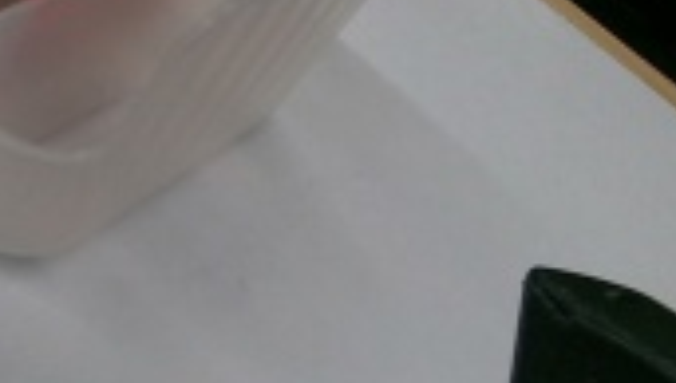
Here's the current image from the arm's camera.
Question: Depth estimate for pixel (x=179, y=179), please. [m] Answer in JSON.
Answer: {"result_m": 0.253}

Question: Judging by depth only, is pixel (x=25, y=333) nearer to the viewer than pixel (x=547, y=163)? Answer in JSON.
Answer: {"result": true}

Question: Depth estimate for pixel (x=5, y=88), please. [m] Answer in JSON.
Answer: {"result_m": 0.190}

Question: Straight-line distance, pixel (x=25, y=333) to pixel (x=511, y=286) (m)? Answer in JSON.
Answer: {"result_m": 0.165}

